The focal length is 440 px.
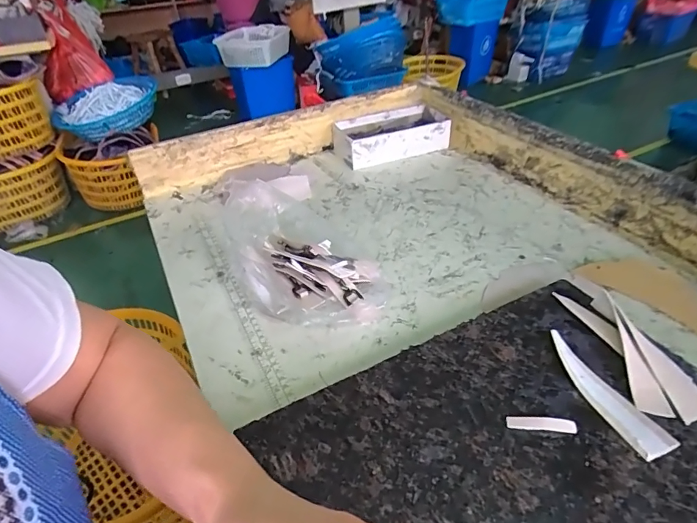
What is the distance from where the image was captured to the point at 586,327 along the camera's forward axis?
402mm

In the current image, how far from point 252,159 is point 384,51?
2262 millimetres

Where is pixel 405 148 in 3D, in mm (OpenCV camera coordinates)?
(100, -196, 760)

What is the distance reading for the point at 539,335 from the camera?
402 mm

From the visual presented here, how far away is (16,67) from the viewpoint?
6.477ft

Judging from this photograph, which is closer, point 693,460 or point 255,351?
point 693,460

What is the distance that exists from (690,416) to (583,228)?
29.6cm

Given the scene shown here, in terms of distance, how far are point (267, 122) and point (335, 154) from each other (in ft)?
0.434

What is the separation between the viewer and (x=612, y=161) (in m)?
0.550

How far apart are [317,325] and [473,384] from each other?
0.169 meters

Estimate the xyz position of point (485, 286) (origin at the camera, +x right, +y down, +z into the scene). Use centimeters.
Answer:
(15.5, 2.8, 49.3)

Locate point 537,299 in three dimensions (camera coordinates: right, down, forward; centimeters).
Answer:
(18.7, 3.8, 43.4)

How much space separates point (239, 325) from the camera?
466mm

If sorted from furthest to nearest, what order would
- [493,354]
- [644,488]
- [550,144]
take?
[550,144]
[493,354]
[644,488]

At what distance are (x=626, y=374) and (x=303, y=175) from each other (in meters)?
0.525

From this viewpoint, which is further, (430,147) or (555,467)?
(430,147)

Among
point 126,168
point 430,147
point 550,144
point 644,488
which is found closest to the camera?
point 644,488

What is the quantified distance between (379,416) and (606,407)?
17.3 centimetres

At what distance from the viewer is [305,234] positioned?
55.9 cm

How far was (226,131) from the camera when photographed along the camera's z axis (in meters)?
0.711

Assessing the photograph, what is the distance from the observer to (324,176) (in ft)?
2.394

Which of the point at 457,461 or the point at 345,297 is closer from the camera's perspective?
the point at 457,461

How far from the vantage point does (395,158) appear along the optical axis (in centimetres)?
76.2
